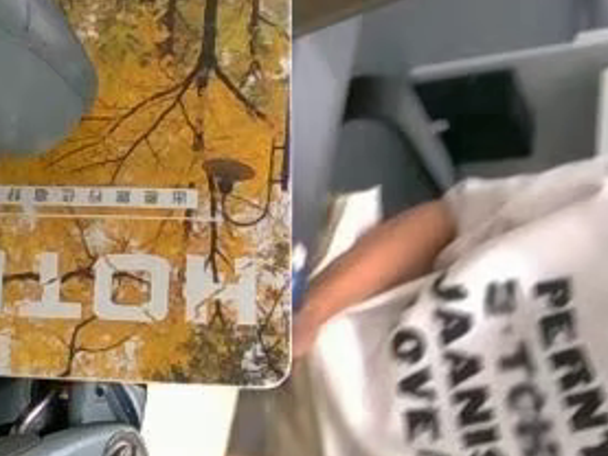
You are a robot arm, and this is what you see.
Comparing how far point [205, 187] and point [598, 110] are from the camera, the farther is point [598, 110].
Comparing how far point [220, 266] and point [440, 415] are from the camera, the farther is point [440, 415].
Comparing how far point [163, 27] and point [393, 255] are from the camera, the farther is point [393, 255].
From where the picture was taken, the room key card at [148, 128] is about 122mm away.
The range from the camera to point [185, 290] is 120mm.
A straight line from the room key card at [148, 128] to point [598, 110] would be 3151mm long.
